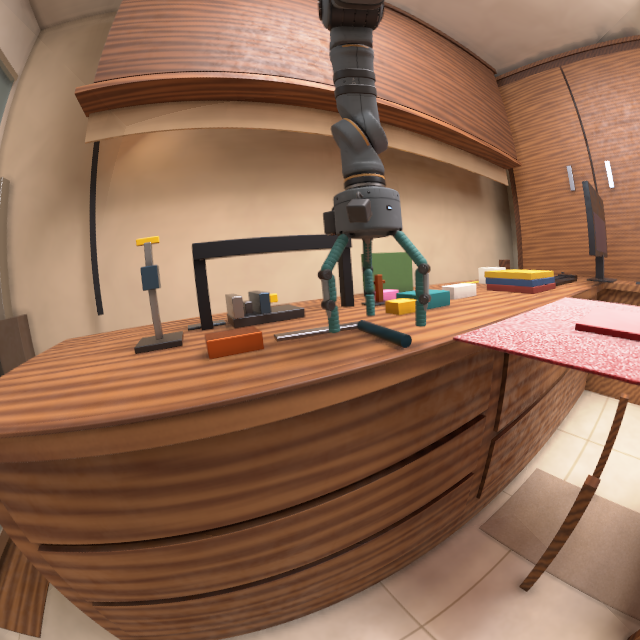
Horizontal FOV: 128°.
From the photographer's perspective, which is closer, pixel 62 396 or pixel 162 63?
pixel 62 396

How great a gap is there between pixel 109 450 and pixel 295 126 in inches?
50.63

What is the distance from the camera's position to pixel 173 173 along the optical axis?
111.4 centimetres

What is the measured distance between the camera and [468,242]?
6.714 ft

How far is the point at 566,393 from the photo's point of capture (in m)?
0.989

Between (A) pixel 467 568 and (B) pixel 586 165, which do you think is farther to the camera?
(B) pixel 586 165

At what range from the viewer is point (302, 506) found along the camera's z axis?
1.320 ft

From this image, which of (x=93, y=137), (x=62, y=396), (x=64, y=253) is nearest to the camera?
(x=62, y=396)

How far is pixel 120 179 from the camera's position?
3.288 ft

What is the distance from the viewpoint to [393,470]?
471mm

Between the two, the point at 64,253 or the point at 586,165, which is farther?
the point at 586,165

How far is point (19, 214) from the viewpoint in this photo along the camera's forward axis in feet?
2.516

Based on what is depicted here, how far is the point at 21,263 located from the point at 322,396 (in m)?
1.560

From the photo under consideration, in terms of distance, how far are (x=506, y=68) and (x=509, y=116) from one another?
0.570 metres

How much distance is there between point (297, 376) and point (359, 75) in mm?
434

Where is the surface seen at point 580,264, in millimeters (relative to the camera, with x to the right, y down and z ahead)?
(1968, -419, 1502)

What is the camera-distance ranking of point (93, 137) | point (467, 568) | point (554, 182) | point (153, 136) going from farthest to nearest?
1. point (554, 182)
2. point (153, 136)
3. point (93, 137)
4. point (467, 568)

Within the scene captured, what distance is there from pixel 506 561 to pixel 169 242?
5.875 ft

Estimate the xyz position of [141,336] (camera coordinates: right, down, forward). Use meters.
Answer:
(-0.464, 0.043, 0.646)

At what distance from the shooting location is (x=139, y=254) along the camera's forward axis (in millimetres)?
1108

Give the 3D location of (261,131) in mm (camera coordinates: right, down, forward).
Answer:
(-307, -990, 1260)

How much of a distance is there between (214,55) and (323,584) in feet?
5.571

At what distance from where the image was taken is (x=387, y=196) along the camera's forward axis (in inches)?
14.04
